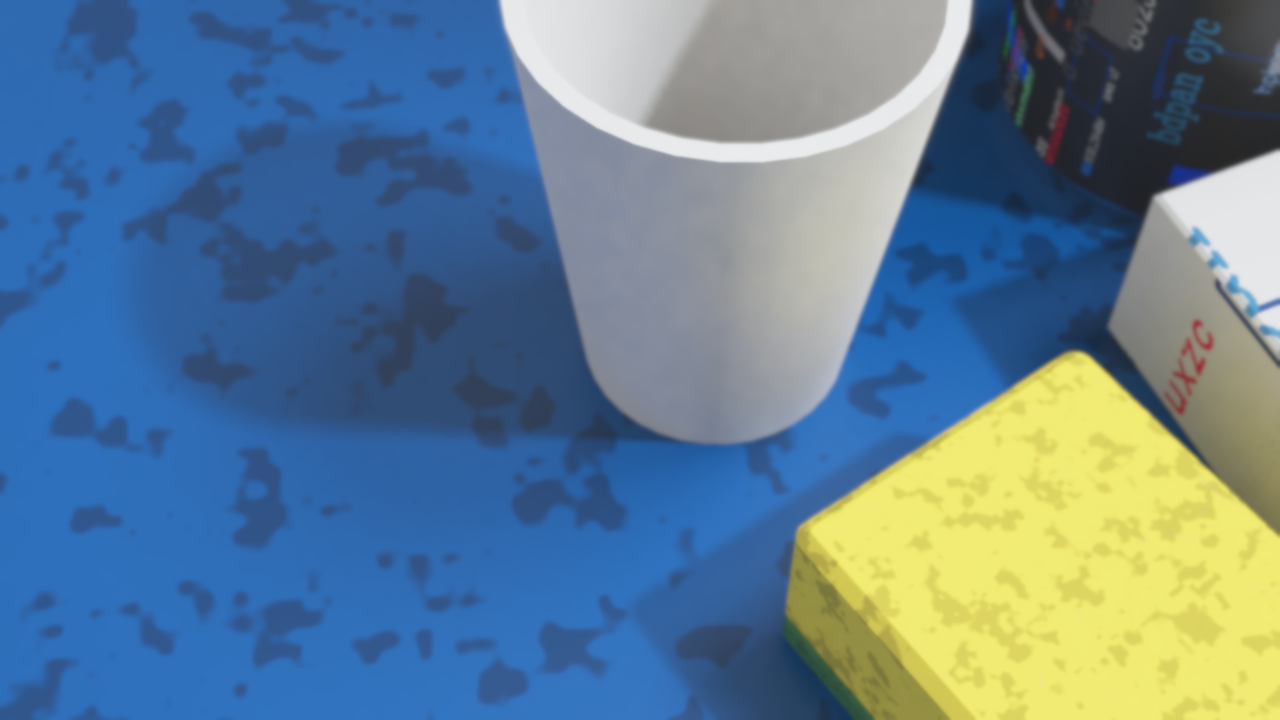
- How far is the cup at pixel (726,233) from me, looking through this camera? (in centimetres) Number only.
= 25.4
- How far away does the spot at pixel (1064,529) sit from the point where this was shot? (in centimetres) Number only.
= 26.6
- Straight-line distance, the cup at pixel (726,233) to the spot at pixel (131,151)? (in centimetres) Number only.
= 14.6
